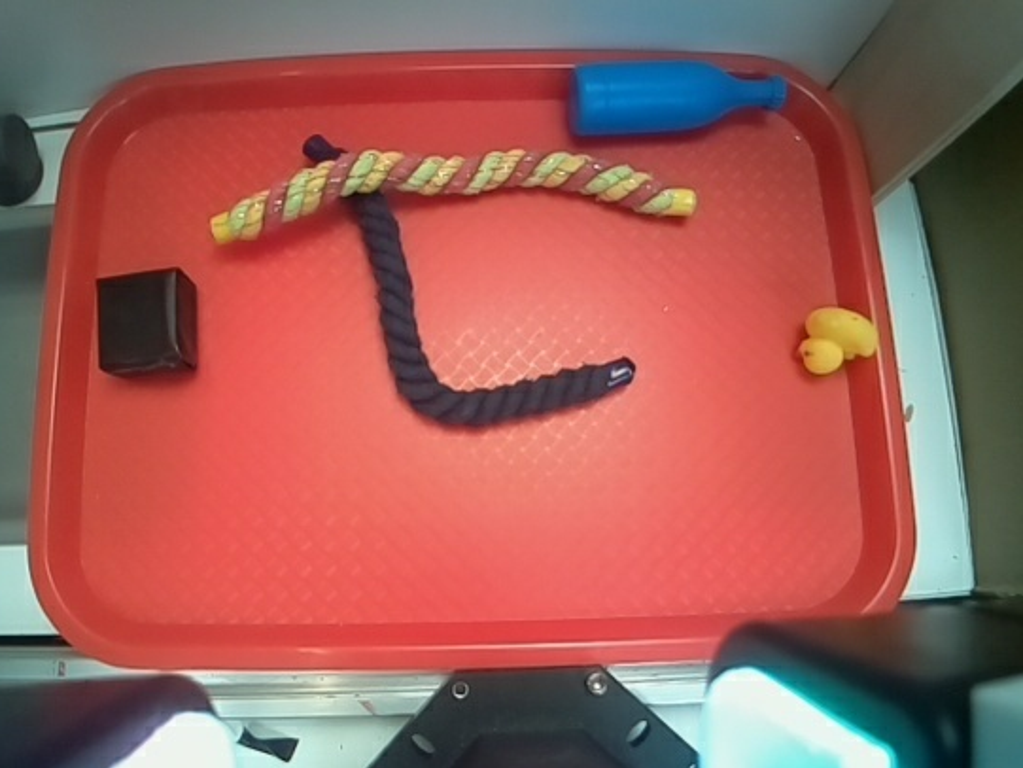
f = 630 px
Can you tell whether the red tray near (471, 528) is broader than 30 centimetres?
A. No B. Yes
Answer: B
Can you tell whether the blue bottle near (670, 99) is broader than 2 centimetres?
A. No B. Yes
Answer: B
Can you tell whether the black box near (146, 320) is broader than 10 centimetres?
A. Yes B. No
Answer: B
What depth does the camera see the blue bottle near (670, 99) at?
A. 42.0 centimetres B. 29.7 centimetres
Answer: B
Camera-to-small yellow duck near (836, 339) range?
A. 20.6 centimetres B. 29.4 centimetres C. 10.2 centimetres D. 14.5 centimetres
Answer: B
